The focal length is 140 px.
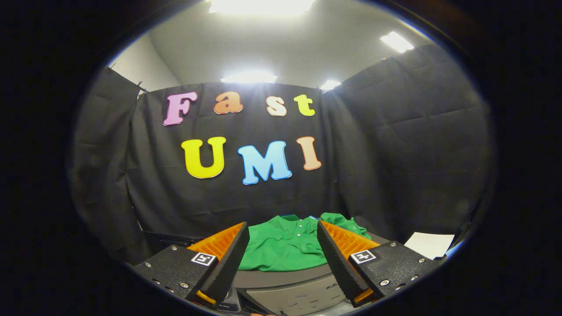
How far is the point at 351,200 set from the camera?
0.971 meters

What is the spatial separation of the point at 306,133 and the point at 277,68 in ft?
5.376

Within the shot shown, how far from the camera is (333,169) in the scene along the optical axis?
3.628 ft

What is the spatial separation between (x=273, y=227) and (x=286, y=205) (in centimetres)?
57.5

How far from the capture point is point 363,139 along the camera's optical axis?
0.909 m

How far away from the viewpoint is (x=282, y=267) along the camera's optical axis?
0.215 m

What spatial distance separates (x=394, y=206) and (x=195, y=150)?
1.395 meters

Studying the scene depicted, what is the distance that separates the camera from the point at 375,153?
0.826 m

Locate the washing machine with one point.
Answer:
[290,288]

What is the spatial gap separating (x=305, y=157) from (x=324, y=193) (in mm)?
354

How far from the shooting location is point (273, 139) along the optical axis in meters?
1.049

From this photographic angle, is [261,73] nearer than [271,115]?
No

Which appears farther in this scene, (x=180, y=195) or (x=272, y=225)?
(x=180, y=195)

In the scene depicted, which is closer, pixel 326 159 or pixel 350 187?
pixel 350 187

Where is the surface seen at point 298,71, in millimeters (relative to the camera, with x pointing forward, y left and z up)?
(1913, -235, 1772)

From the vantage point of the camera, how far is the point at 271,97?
113.5cm

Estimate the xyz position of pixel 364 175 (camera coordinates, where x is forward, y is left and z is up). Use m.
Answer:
(0.895, -0.563, -0.091)

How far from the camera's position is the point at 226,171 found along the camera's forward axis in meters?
0.917
